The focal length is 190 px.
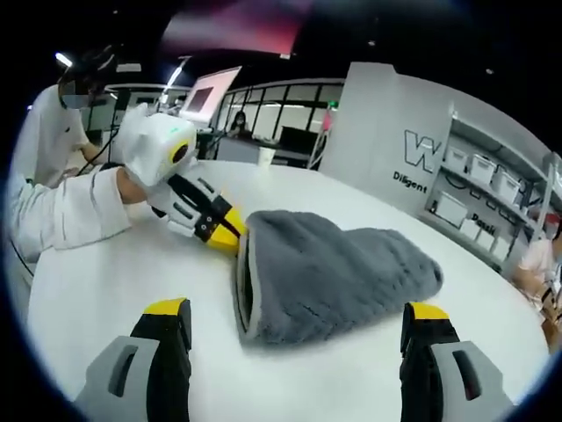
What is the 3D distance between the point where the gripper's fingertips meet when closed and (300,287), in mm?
38

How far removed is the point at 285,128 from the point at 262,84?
1834 mm

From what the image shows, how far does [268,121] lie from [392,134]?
10.875 ft

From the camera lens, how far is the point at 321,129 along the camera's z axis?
100.05 inches

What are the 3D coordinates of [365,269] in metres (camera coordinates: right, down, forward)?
(0.090, 0.061, 0.208)

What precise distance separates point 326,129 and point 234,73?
2.314 m

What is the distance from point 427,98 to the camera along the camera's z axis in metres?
1.658

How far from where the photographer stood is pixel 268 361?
0.113 m

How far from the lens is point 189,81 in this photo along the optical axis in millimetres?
3623

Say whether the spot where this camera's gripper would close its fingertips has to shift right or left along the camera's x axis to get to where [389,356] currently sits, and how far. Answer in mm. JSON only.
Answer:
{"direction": "right", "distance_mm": 87}

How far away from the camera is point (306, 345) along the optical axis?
13.5 centimetres

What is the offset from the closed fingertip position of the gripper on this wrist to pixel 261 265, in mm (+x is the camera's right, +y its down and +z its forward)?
(-40, -11, 43)

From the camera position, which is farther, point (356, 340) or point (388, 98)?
point (388, 98)

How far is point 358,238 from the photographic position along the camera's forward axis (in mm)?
302

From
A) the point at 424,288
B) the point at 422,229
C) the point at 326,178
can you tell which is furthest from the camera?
the point at 326,178

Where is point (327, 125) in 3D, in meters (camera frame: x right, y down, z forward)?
(0.518, -1.382, 2.466)

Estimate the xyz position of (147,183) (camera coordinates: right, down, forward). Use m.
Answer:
(-0.135, -0.034, 0.134)

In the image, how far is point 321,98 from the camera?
3.289 metres

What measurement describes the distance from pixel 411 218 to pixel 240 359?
91.2 centimetres

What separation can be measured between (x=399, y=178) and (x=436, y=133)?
892 mm

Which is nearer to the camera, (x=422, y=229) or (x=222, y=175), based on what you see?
(x=222, y=175)

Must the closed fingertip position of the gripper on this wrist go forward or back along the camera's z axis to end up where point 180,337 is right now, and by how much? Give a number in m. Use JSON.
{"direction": "back", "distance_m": 0.066}

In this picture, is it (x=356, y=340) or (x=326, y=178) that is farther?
(x=326, y=178)

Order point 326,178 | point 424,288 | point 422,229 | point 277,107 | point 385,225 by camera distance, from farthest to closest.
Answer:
1. point 277,107
2. point 326,178
3. point 422,229
4. point 385,225
5. point 424,288

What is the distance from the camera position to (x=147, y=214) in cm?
23.6

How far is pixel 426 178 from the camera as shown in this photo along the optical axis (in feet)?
6.420

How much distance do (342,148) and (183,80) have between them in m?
4.943
